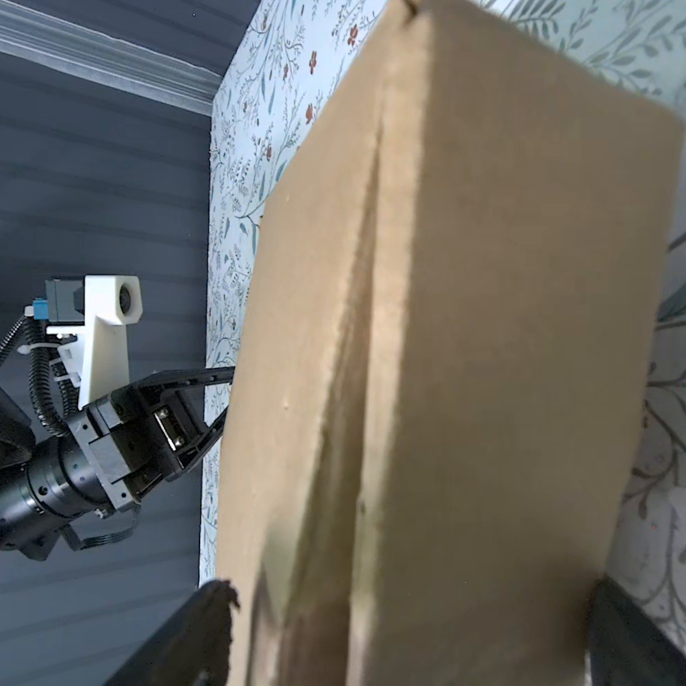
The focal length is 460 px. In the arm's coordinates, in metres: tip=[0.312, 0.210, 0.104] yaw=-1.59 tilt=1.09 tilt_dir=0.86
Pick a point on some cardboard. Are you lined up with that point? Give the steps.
Cardboard: pixel (434, 419)
Spot straight below the gripper: (402, 605)
Offset right in the image ≈ 0.026 m
Offset up in the image ≈ 0.036 m
Image right, in the arm's axes = (cos(yaw), sin(yaw)) = (cos(-1.59), sin(-1.59)) = (-0.019, -1.000)
Image up, in the arm's axes = (-sin(yaw), cos(yaw)) = (1.000, -0.019)
Move = offset right × image right + offset up × image up = 0.026 × (-0.019, -1.000) + 0.036 × (1.000, -0.019) = (0.036, -0.027) m
Goal = tip + move = (0.312, 0.210) + (0.036, -0.027) = (0.348, 0.183) m
Length of the move = √(0.036² + (-0.027)²) = 0.045 m
Lined up (within 0.02 m)? 0.045 ≥ 0.02, so no
